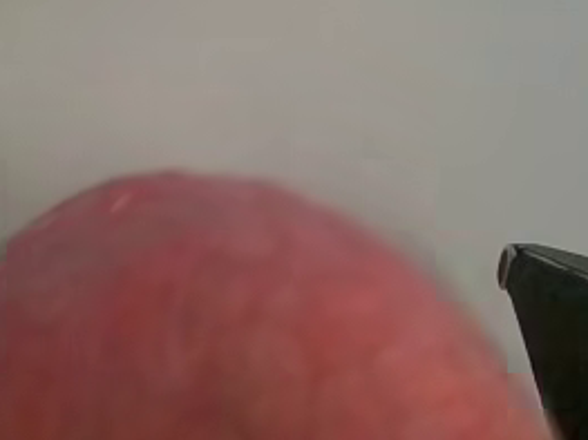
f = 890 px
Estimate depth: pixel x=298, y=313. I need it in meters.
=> 0.073 m
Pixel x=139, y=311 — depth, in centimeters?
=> 7.4 cm
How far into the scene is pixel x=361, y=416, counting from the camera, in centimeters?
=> 6.7 cm
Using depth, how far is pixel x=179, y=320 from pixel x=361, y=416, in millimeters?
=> 17 mm
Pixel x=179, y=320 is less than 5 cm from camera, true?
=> No
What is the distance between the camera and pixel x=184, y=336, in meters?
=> 0.073 m
